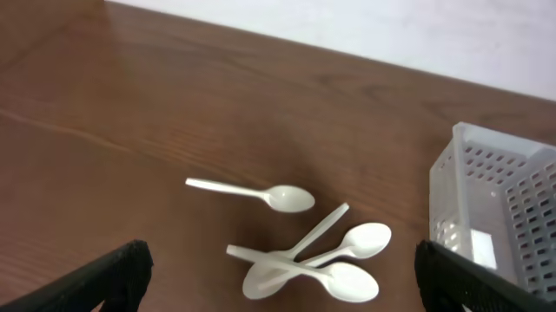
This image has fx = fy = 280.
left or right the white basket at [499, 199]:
right
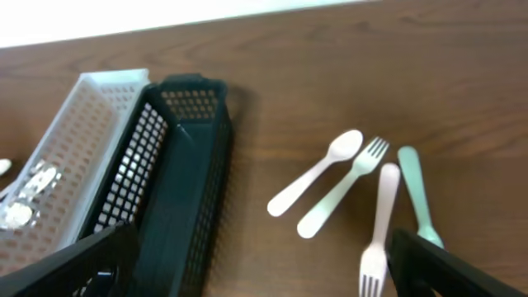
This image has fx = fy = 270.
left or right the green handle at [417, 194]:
right
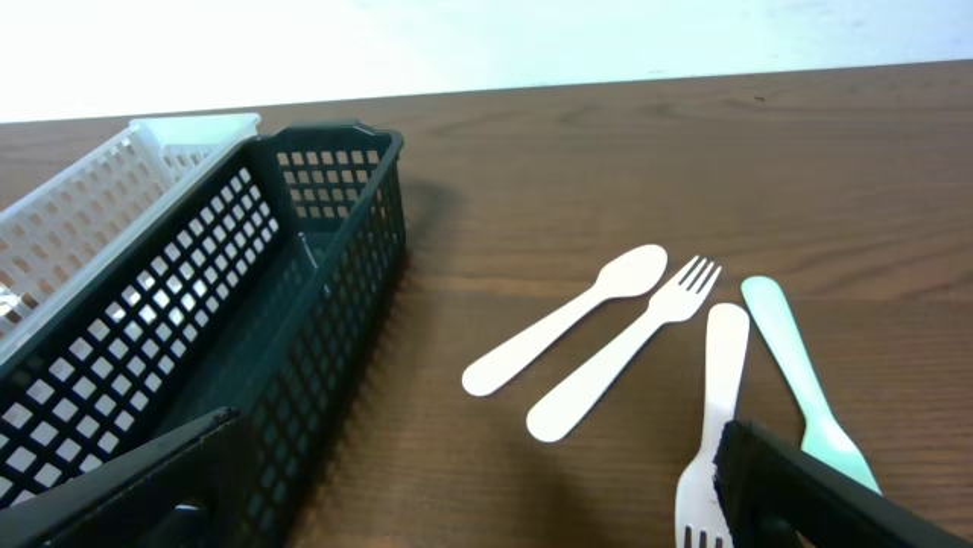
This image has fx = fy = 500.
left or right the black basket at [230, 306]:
left
